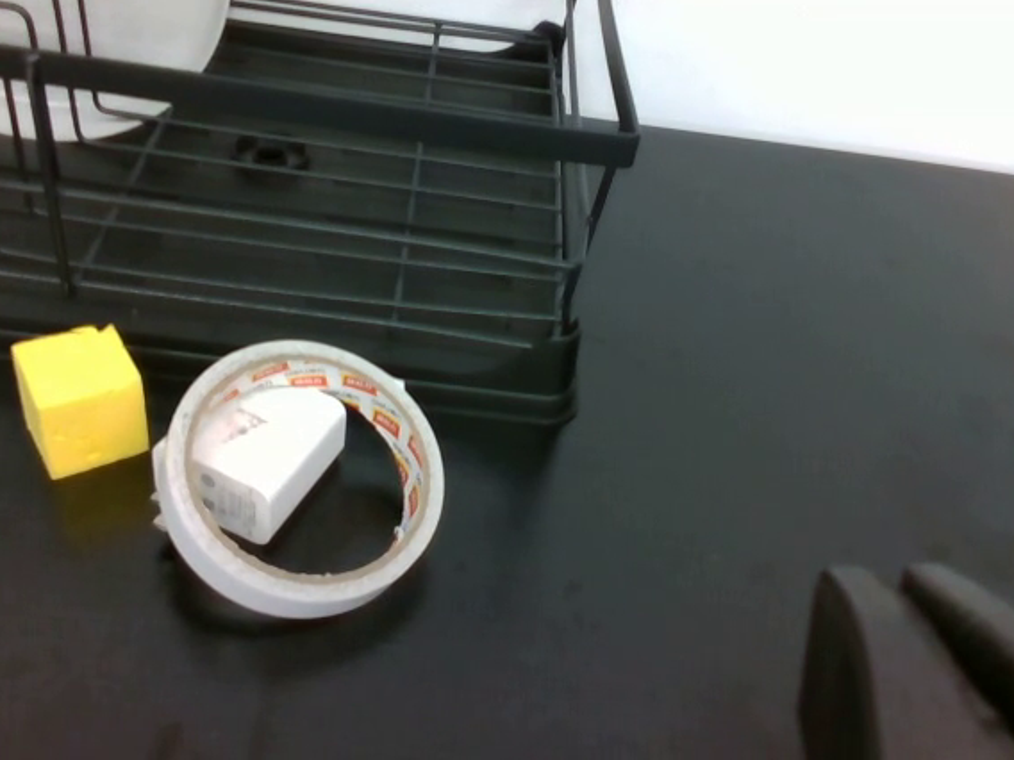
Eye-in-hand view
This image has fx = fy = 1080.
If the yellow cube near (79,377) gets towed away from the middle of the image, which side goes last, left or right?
Right.
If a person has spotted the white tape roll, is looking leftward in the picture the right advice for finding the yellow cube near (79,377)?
Yes.
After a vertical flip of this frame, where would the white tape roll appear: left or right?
Left.
